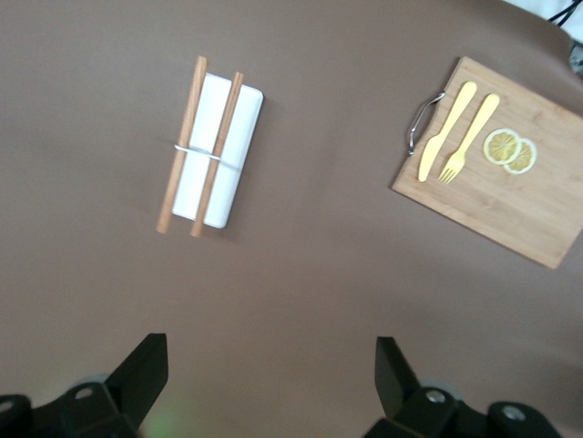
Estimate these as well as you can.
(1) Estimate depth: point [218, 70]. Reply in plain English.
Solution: From the lens, point [218, 70] is about 22.7 inches away.
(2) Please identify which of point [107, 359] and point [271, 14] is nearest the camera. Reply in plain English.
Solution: In the depth comparison of point [107, 359] and point [271, 14], the closer one is point [271, 14].
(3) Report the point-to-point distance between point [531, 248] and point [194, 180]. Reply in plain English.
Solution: In the real scene, point [531, 248] and point [194, 180] are separated by 23.3 inches, point to point.
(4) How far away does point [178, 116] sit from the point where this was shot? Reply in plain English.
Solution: Measured from the camera, point [178, 116] is 23.2 inches away.
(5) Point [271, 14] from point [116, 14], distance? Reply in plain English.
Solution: From point [271, 14] to point [116, 14] it is 9.8 inches.
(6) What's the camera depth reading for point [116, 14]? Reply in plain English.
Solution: As far as I can tell, point [116, 14] is 22.1 inches from the camera.
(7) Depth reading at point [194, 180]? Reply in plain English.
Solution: The distance from the camera to point [194, 180] is 21.4 inches.
